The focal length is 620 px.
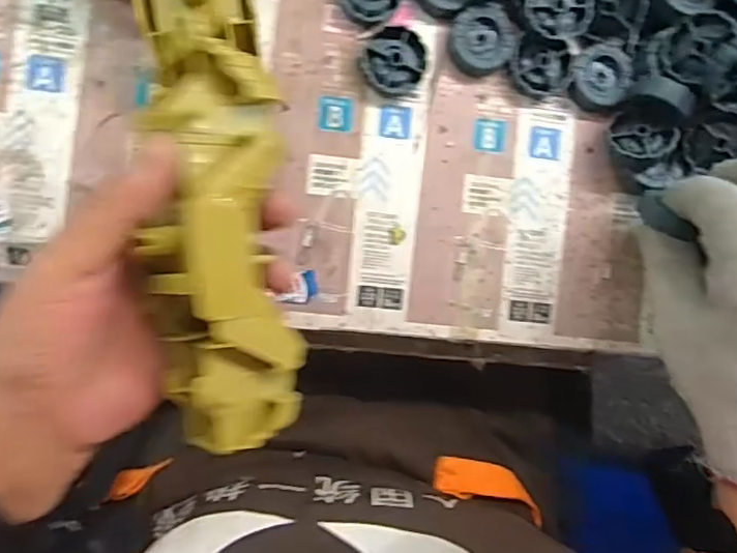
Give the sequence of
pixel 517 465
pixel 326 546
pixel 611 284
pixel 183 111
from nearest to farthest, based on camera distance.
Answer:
pixel 183 111 < pixel 326 546 < pixel 611 284 < pixel 517 465

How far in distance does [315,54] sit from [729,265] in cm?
25.4

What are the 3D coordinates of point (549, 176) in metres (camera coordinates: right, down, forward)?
(0.114, -0.063, 0.394)

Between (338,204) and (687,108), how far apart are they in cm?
21.1

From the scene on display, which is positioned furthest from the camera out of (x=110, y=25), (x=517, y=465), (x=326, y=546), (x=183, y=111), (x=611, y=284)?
(x=517, y=465)

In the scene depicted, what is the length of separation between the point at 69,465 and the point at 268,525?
94 millimetres

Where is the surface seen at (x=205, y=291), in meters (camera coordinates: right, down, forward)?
(-0.062, 0.006, 0.237)

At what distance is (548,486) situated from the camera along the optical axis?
0.476 meters

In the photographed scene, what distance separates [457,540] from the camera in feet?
1.007

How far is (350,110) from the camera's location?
0.372 m

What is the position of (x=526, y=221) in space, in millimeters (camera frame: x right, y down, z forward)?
(100, -35, 393)

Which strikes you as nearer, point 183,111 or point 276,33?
point 183,111

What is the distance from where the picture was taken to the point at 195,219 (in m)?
0.236

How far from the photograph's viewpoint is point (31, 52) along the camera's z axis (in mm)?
351

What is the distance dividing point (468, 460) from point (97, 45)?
1.158 feet

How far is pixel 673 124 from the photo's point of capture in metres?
0.373

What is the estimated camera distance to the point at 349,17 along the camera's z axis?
1.211 ft

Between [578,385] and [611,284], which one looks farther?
[578,385]

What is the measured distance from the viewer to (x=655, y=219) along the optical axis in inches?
14.21

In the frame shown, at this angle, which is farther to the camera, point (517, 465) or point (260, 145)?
point (517, 465)

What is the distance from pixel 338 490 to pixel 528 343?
153 millimetres

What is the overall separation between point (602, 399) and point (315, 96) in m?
0.398

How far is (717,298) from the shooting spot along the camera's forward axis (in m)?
0.319
